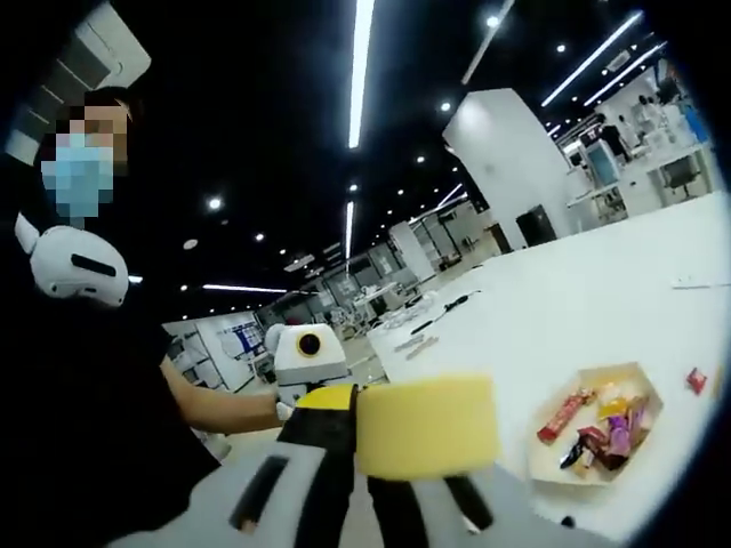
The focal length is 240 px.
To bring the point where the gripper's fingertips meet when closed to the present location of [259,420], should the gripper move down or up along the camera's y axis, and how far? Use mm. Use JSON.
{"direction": "down", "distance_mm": 184}

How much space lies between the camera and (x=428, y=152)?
355.8 centimetres

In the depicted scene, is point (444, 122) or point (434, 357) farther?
point (444, 122)

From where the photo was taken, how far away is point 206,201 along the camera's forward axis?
231.1 centimetres

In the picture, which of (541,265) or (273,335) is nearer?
(273,335)

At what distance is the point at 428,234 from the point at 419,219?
0.407m

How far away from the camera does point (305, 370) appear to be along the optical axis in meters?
0.227

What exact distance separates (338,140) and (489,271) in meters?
2.273

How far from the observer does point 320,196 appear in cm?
352.3

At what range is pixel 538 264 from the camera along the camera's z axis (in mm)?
878

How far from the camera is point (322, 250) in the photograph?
504.5cm

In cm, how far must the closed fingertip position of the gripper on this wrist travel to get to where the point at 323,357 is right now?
12.2

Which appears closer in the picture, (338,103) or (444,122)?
(338,103)

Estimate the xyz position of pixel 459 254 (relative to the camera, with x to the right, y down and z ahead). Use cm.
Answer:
(233.2, -56.8, 522.3)

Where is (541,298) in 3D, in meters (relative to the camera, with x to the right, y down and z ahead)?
(0.571, 0.063, 0.589)

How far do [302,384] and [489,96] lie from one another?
3599mm

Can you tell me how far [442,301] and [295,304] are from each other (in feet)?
13.862

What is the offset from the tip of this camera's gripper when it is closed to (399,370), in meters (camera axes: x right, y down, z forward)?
(0.120, 0.251, 0.620)

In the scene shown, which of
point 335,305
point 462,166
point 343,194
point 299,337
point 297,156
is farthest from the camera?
point 335,305

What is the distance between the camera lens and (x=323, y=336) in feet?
0.805

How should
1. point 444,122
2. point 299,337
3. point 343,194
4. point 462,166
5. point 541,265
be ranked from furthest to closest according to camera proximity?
point 343,194 → point 462,166 → point 444,122 → point 541,265 → point 299,337

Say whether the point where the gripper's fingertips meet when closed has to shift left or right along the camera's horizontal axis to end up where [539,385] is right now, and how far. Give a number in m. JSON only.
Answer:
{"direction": "right", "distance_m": 0.310}

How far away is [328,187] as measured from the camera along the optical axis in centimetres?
339.4

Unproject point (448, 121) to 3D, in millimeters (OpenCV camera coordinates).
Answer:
(1338, -2367, 2865)

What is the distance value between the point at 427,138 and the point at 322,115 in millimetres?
1885

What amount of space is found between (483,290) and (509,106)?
9.652ft

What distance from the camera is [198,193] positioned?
83.53 inches
